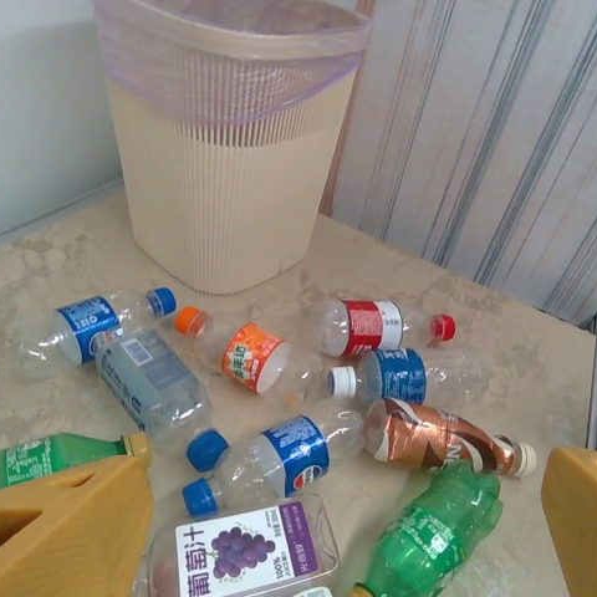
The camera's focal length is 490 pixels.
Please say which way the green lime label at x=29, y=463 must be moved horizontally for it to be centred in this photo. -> right
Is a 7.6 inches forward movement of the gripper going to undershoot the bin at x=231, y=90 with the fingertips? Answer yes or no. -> yes
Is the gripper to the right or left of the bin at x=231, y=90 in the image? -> right
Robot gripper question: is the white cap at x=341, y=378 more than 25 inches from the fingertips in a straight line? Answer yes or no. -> no
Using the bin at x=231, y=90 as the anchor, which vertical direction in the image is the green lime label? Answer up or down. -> down
